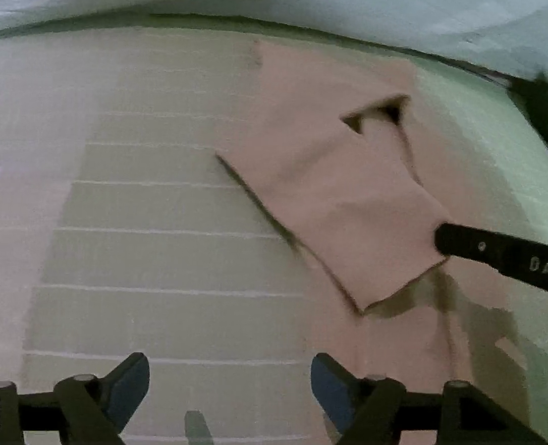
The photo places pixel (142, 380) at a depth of 111 mm.
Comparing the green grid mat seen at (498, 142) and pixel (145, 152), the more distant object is the green grid mat seen at (498, 142).
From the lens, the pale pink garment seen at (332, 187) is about 286 mm away.
